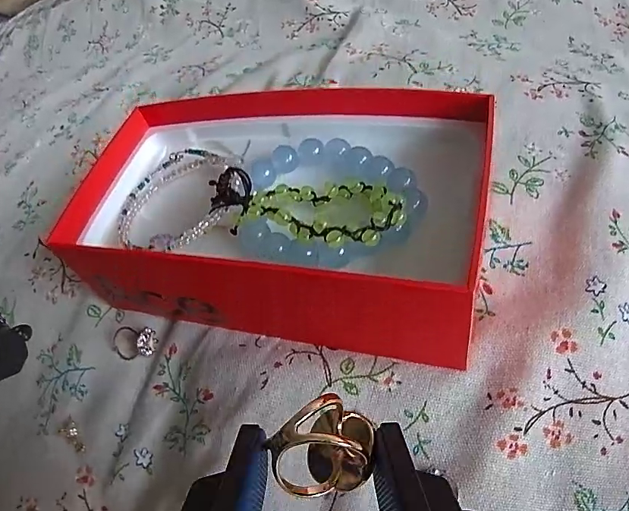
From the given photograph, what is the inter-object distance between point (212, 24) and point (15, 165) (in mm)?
224

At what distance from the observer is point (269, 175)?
190mm

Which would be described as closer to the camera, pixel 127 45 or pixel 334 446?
pixel 334 446

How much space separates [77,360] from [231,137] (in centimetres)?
13.4

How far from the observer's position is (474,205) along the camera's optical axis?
152 millimetres

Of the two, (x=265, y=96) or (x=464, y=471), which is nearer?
(x=464, y=471)

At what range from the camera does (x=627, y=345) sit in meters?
0.15

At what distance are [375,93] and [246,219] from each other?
2.93 inches

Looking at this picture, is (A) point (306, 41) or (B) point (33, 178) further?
(A) point (306, 41)

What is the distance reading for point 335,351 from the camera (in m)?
0.18

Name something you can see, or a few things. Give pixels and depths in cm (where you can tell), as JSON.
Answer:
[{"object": "red open box", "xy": [288, 308], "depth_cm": 16.2}, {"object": "stone ring", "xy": [136, 342]}]

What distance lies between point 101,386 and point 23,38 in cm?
59.4

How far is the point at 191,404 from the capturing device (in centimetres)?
18.4

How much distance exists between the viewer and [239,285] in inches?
6.24

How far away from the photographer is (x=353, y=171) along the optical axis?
180 mm

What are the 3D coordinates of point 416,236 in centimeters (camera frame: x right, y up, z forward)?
(3.4, 0.7, 15.5)

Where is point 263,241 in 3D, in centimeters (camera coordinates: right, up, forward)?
(-1.8, 0.5, 16.6)

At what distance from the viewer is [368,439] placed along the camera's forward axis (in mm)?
116
